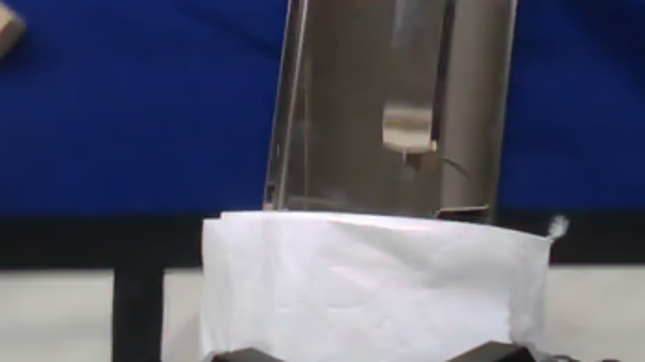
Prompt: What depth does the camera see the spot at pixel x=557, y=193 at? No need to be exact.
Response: 36 cm

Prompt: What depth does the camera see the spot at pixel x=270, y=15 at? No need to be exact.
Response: 37 cm

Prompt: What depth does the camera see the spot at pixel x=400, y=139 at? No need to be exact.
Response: 31 cm

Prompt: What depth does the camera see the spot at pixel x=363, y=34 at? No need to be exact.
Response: 37 cm

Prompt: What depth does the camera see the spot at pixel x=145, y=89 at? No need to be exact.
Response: 38 cm

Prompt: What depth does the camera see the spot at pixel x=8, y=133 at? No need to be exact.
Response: 38 cm

